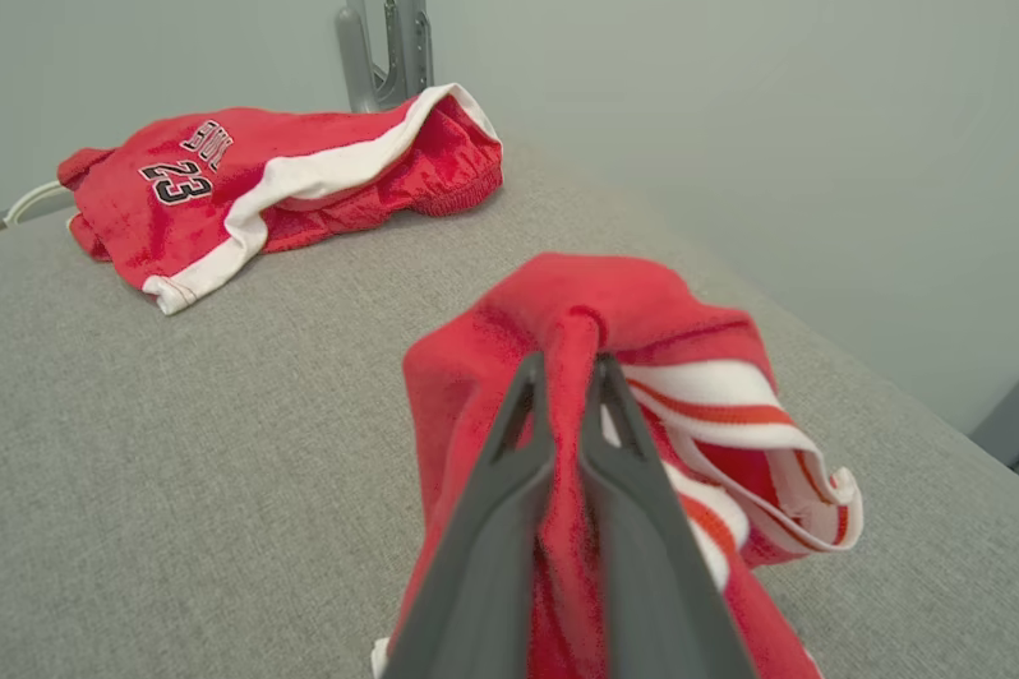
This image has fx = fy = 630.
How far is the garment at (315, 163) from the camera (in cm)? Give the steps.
Physical span ~ 24.8 cm
Endpoints: (83, 246), (478, 106)
Apparent span = sqrt((478 - 83)**2 + (246 - 106)**2) = 419 px
Depth = focal length * physical span / apparent span = 630 * 24.8 / 419 = 37.3 cm
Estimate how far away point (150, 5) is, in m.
0.818
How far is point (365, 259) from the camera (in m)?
0.369
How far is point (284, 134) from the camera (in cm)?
39.2
